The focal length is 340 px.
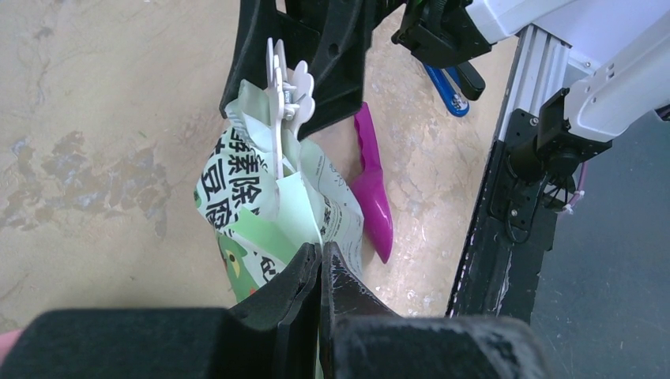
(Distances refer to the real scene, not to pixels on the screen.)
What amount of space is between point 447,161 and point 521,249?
0.541 feet

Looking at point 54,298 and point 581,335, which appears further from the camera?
point 581,335

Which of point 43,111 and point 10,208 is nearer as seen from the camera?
point 10,208

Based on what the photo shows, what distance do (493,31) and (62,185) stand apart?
1.580ft

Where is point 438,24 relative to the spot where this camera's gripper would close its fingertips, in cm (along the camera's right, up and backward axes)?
(9.2, 16.9, -14.1)

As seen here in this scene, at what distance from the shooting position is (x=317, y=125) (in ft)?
0.87

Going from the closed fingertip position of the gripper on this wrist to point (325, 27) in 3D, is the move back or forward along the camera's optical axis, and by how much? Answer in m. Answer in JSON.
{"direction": "forward", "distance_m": 0.067}

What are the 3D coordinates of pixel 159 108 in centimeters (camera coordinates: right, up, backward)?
(-23.6, 11.0, -44.2)

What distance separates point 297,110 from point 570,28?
0.66m

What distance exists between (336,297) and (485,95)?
1.883ft

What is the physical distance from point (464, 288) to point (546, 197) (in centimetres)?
19.9

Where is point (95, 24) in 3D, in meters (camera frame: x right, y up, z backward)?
(-0.332, 0.229, -0.456)

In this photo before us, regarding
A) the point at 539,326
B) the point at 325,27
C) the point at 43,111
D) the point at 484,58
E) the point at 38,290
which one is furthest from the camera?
the point at 484,58

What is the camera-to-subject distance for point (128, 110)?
1.417 ft

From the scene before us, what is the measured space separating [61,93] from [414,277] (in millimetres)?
507

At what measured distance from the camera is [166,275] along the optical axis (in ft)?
1.27

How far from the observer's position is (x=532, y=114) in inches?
22.05

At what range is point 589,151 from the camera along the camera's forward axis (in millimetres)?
398

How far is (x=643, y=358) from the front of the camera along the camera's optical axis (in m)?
0.48

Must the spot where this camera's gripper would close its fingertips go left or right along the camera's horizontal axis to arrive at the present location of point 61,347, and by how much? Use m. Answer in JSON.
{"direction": "left", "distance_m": 0.018}

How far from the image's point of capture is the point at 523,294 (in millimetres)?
467

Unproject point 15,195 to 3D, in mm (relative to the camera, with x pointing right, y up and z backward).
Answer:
(-365, -3, -378)

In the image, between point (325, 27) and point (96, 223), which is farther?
point (96, 223)

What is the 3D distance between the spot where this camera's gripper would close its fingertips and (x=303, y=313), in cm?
6.8

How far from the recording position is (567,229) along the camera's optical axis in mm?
515

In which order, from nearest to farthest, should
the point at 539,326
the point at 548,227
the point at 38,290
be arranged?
the point at 38,290
the point at 539,326
the point at 548,227

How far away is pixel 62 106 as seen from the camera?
0.42m
